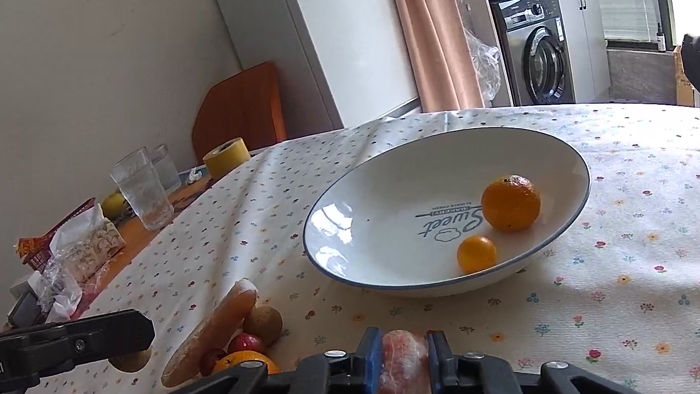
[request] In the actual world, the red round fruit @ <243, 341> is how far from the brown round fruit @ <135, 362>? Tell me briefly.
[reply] Estimated: 7 centimetres.
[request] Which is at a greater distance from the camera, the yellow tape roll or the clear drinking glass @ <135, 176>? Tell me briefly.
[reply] Farther: the yellow tape roll
